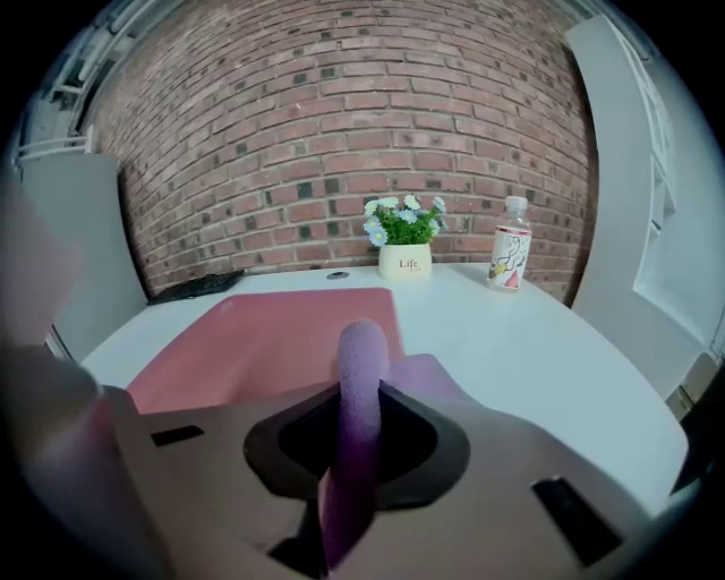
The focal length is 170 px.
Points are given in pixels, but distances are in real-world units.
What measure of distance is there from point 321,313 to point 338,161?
399 mm

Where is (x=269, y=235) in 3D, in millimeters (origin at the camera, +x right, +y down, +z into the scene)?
(-288, -186, 471)

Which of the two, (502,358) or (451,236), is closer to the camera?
(502,358)

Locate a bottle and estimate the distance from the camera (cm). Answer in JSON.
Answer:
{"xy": [509, 245], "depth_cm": 24.6}

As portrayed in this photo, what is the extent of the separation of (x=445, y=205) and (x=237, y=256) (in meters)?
0.679

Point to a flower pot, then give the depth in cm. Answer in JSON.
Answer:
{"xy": [404, 261], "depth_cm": 35.3}

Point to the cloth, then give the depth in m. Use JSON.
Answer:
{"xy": [363, 374], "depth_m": 0.094}

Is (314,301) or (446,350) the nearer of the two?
(446,350)

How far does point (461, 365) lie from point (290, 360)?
0.192m

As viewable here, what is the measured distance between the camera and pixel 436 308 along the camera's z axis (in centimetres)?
26.2

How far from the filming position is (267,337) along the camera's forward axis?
0.740 feet

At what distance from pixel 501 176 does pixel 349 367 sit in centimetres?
65.2

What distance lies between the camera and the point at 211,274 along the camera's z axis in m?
0.477

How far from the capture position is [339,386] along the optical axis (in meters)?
0.095

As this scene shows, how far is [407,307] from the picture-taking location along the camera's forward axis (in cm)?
27.2

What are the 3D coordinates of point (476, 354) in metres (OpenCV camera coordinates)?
(0.130, 0.067, 0.170)

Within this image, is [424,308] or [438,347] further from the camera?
[424,308]

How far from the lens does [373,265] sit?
1.686ft

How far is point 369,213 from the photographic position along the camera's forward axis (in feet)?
1.020

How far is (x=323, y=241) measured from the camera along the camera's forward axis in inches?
19.03
